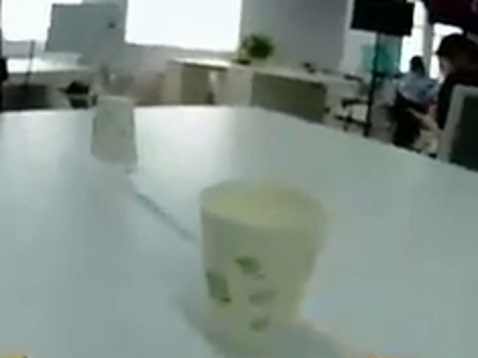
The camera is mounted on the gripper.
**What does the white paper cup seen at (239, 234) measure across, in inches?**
My estimate is 2.3 inches.

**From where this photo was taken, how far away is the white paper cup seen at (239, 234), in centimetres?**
Around 20.2 centimetres.

